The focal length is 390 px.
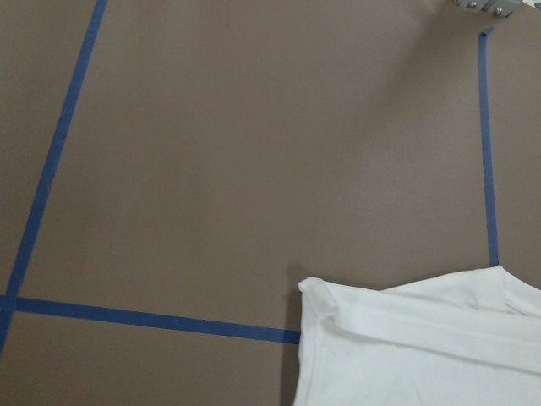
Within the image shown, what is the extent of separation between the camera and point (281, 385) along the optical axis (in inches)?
11.87

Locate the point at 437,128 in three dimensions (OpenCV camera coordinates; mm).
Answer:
(166, -76, 392)

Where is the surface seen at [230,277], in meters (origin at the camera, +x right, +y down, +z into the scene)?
(-0.033, 0.059, 0.318)

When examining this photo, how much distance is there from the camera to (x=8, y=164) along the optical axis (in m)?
0.315

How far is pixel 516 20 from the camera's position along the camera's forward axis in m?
0.454

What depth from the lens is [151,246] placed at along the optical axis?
12.39 inches

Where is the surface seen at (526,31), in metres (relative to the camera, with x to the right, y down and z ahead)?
(0.295, -0.201, 0.452)

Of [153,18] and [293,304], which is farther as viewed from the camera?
[153,18]

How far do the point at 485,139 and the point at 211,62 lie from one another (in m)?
0.284

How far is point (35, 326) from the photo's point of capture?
28.6 centimetres

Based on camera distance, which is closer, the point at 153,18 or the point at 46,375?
the point at 46,375

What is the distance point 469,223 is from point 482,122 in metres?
0.114

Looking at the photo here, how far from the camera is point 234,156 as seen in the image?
1.143 feet

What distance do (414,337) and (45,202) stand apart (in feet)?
1.047

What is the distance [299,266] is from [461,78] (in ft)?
0.891

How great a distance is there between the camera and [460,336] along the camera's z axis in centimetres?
33.4

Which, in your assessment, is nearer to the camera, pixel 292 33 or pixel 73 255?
pixel 73 255

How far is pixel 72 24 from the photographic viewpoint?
1.180 feet

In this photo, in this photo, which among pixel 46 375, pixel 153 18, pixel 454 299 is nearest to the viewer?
pixel 46 375

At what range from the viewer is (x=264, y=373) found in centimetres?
30.2

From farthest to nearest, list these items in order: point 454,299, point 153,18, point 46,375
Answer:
1. point 153,18
2. point 454,299
3. point 46,375

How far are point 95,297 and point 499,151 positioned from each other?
39.7cm

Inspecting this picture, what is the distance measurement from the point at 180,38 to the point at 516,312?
1.302 ft
